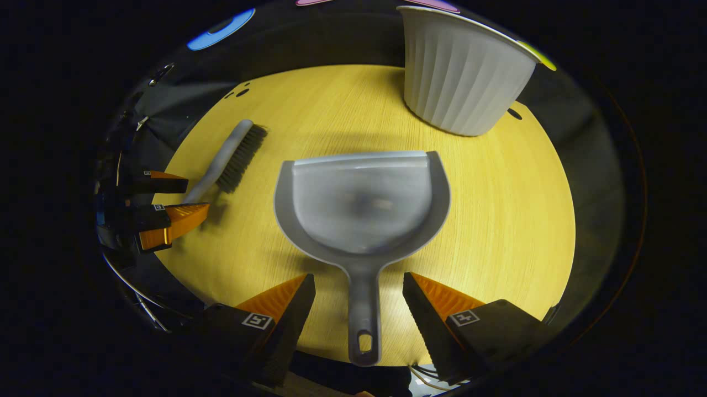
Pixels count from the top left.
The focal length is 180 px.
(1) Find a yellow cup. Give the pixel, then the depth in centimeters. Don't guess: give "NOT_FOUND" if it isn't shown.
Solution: NOT_FOUND
(2) What's the camera's distance to the point at (x=377, y=180)?
Solution: Roughly 21.7 centimeters
(3) Compared with the point at (x=327, y=117), is the point at (x=305, y=279) farther from the camera? (Y/N)
Solution: N
(4) please estimate depth for the desktop at (x=497, y=209)
Don't guess: give "NOT_FOUND" if it isn't shown.
Solution: Roughly 21.8 centimeters
(5) Work out whether the point at (x=233, y=200) or the dustpan at (x=362, y=204) is the more distant one. Don't guess: give "NOT_FOUND" if it isn't shown.
Solution: The point at (x=233, y=200)
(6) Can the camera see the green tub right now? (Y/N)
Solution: N
(7) Give a pixel on a broom, and its distance along the optical axis in centimeters. Don't guess: give "NOT_FOUND" if it isn't shown.
Solution: (x=232, y=160), 25.7 centimeters
